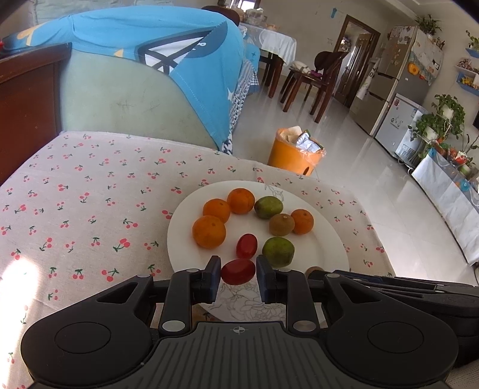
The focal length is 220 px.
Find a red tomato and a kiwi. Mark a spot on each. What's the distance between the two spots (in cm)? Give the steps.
Red tomato: pixel (247, 246), depth ≈ 21.8 cm
Kiwi: pixel (281, 224), depth ≈ 24.7 cm
Difference in the image plane ≈ 4.4 cm
Depth difference = 24.7 − 21.8 = 2.9 cm
Straight-line distance = √(difference in the image plane² + depth difference²) = √(4.4² + 2.9²) = 5.3 cm
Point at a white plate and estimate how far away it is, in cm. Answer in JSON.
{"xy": [324, 239], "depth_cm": 26.5}
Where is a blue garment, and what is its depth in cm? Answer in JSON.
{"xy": [167, 51], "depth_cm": 24.8}
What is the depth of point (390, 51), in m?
2.011
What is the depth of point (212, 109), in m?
0.314
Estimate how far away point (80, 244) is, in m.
0.179
